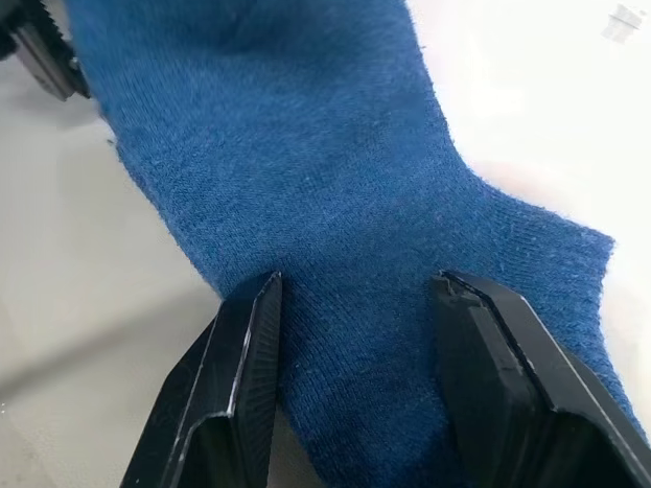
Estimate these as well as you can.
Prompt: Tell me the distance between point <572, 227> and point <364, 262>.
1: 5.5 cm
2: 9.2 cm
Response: 1

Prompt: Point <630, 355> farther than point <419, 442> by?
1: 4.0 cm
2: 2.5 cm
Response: 2

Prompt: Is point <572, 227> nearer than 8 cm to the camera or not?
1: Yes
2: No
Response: 2

